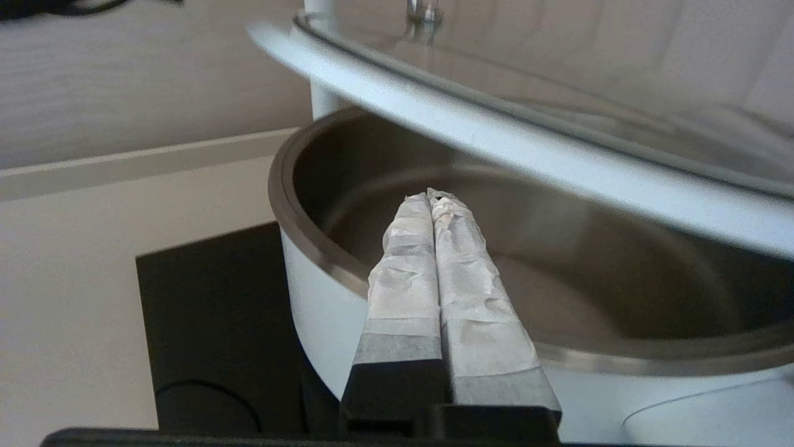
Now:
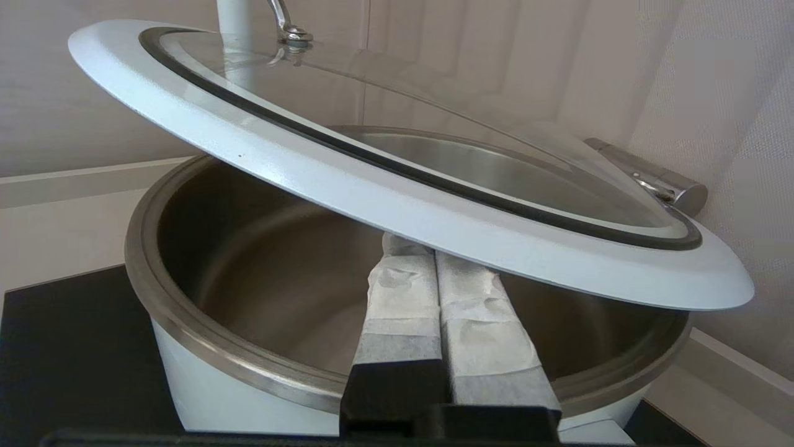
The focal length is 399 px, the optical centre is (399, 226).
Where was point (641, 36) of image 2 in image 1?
out of view
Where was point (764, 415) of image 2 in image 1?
out of view
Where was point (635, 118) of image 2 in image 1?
[757, 73]
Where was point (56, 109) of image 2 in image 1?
[159, 87]
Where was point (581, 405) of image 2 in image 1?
[766, 356]
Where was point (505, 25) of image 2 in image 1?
out of view
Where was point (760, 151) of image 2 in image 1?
out of view
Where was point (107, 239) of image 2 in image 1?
[214, 208]
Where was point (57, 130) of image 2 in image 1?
[159, 107]
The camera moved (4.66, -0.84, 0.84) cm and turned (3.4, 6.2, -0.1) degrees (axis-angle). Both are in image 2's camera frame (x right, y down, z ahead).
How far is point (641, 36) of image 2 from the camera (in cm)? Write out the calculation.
In image 1: out of view, so can't triangulate
Depth ≈ 33.3 cm
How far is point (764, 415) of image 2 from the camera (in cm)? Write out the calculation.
In image 1: out of view, so can't triangulate
Depth ≈ 27.7 cm
